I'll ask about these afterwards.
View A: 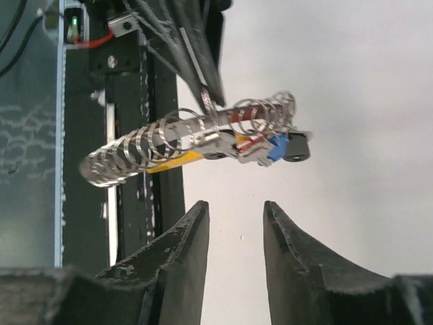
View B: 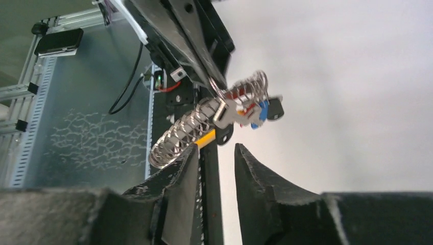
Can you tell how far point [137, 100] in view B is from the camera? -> Looks like 22.8 inches.
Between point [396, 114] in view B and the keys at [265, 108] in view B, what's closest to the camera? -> The keys at [265, 108] in view B, by the look of it.
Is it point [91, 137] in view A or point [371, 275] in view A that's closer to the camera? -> That's point [371, 275] in view A.
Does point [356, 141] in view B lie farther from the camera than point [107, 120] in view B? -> no
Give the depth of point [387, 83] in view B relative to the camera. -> Close to 18.8 inches.
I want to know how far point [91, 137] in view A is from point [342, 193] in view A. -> My estimate is 13.7 inches.
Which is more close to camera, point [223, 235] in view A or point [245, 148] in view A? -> Point [245, 148] in view A sits closer.
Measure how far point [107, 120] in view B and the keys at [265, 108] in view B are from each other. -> Close to 19.3 inches.
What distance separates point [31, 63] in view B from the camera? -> Roughly 28.3 inches.
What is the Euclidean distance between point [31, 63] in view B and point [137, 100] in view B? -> 17.7 inches
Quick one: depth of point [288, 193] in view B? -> Depth: 2.8 inches.
